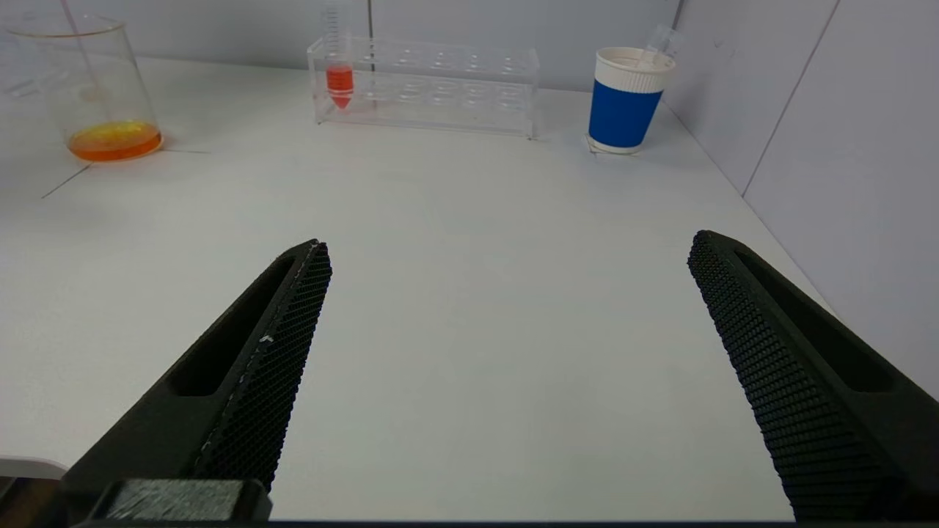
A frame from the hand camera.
What's the span of the blue paper cup along its longest direction? (Unit: m) Number only. 0.109
